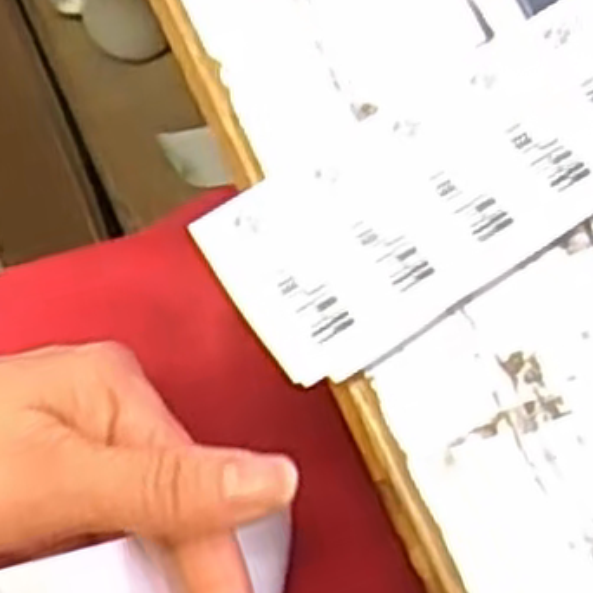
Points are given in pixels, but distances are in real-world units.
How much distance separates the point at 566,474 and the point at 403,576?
11.0cm

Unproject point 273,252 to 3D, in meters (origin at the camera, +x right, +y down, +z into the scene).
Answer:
(-0.006, -0.011, 0.316)

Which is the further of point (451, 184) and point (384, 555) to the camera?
point (384, 555)

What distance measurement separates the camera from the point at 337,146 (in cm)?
32.8

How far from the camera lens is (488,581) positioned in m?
0.300

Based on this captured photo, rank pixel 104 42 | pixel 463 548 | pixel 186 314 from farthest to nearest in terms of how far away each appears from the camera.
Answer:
1. pixel 104 42
2. pixel 186 314
3. pixel 463 548

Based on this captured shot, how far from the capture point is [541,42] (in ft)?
1.116

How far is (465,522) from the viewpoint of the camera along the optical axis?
305 millimetres

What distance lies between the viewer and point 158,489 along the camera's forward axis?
0.933ft

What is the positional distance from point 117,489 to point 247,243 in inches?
2.96

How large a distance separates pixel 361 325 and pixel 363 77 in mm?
74

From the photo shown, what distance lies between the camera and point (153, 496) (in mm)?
284

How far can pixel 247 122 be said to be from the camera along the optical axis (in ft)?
1.100

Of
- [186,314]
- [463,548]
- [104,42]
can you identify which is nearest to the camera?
[463,548]

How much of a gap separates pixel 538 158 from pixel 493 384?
0.207ft

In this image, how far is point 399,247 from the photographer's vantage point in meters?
0.320

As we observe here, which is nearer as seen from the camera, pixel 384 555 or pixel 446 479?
pixel 446 479

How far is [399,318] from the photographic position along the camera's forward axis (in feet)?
1.031

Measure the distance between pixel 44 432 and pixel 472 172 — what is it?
13.4 centimetres

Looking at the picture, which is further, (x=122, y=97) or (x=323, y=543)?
(x=122, y=97)

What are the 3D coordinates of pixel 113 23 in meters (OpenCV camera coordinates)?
(-0.145, -0.214, 0.960)

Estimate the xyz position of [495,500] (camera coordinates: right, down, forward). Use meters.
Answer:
(0.051, 0.053, 0.308)

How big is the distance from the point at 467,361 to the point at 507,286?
0.075 ft
